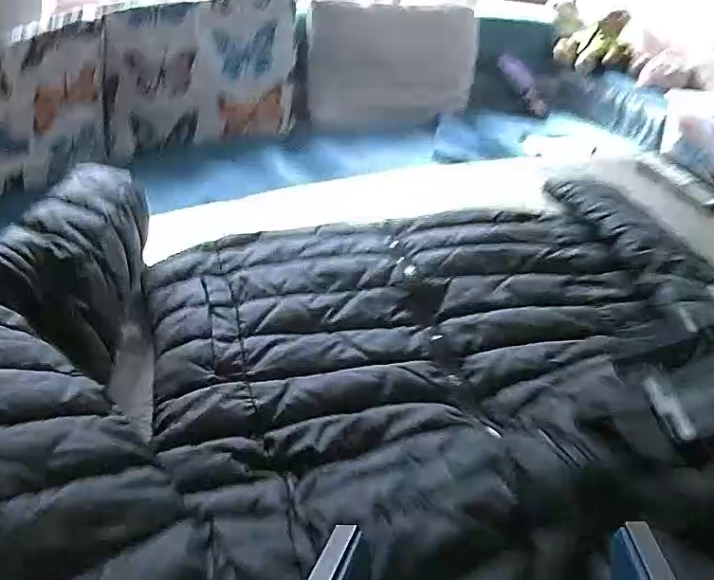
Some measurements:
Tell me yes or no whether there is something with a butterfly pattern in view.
Yes, at the back left.
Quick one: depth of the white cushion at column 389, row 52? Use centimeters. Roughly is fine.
188cm
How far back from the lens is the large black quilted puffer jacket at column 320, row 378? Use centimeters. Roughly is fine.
37cm
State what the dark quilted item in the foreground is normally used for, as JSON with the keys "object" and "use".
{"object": "puffer jacket", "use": "worn to keep the body warm"}
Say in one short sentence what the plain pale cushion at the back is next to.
The plain pale cushion is next to a butterfly-patterned item.
